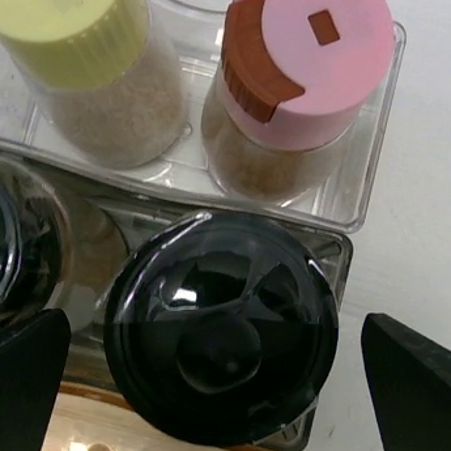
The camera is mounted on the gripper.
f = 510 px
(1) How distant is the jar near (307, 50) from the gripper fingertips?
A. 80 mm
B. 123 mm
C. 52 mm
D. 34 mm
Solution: A
